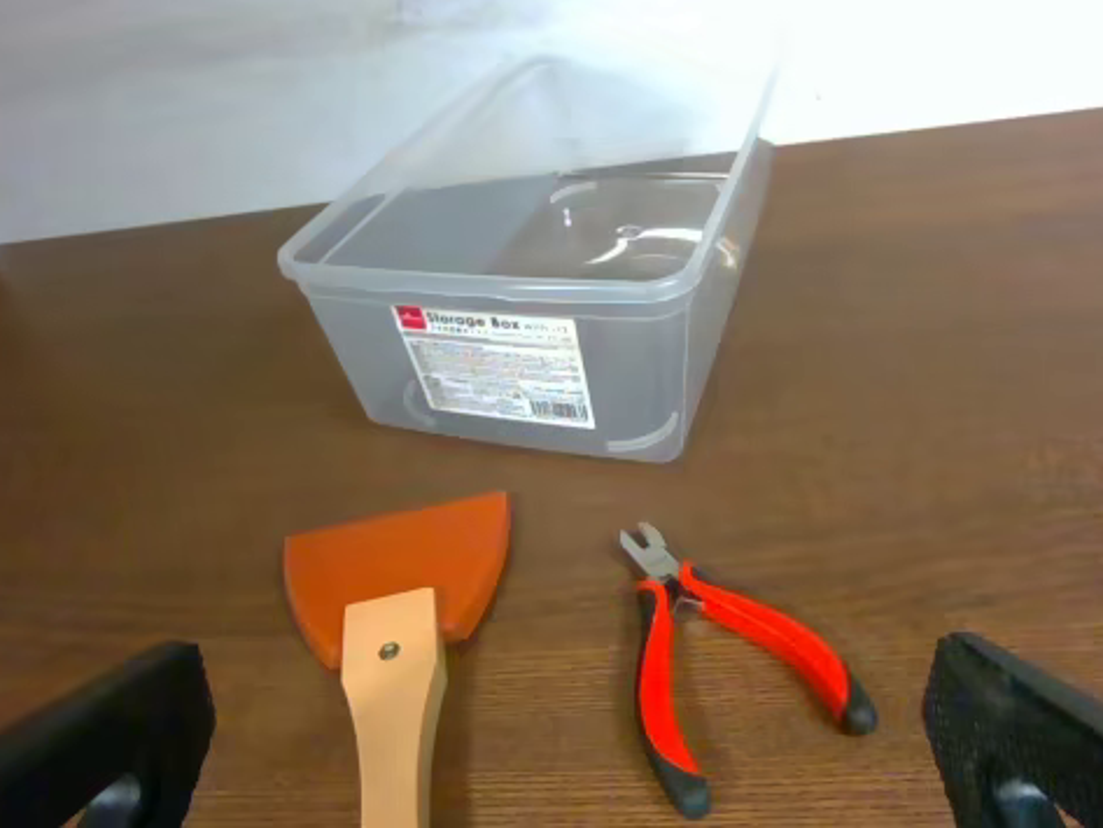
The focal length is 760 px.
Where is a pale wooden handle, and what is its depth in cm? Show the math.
Pixel: (395, 700)
Edges: (352, 715), (438, 706)
Span in the image = sqrt((438 - 352)^2 + (715 - 706)^2) = 86 px
Real span ≈ 2.8 cm
Depth = focal length * real span / span in the image = 760 * 2.8 / 86 = 24.7 cm
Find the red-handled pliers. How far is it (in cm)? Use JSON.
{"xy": [763, 628], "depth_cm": 26.0}
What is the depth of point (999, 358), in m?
0.364
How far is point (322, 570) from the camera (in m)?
0.308
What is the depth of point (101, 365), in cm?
47.4
